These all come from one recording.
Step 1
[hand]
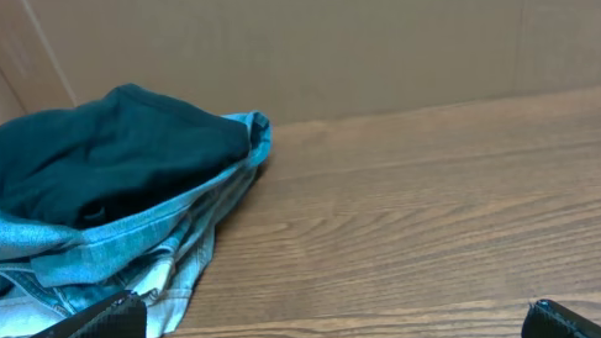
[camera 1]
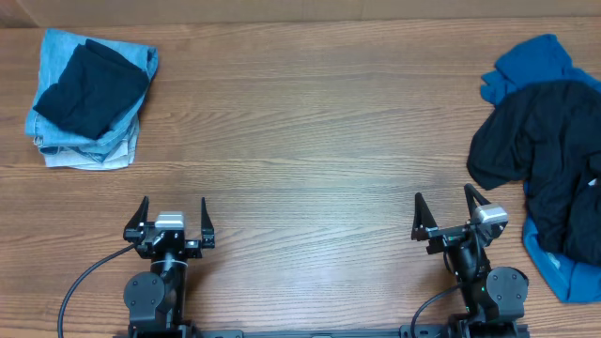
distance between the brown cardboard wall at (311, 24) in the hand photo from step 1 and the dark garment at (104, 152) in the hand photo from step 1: 32.9 centimeters
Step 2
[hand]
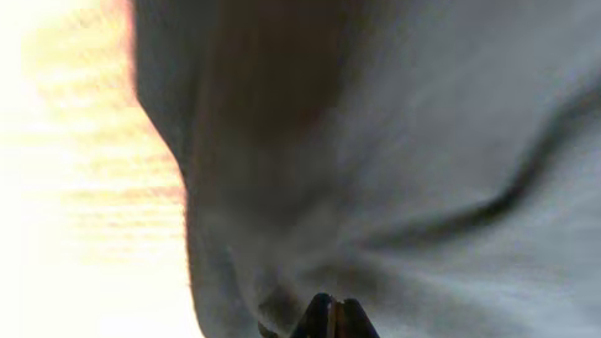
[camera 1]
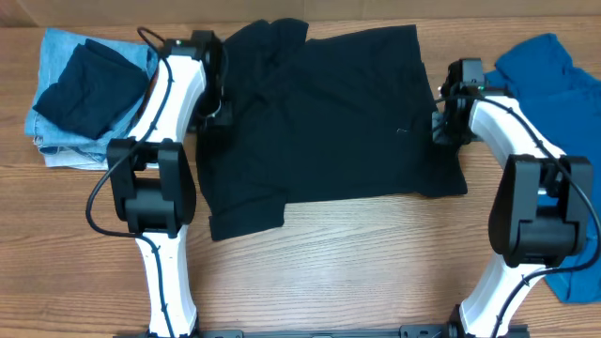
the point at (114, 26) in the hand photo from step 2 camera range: 12.4 centimeters
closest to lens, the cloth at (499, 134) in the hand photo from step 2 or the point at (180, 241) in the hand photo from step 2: the cloth at (499, 134) in the hand photo from step 2
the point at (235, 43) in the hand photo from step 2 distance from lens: 12.2 centimeters
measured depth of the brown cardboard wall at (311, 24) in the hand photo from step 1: 55.5 centimeters
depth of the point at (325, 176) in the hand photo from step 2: 14.1 centimeters
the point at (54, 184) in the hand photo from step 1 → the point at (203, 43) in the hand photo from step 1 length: 33.8 centimeters
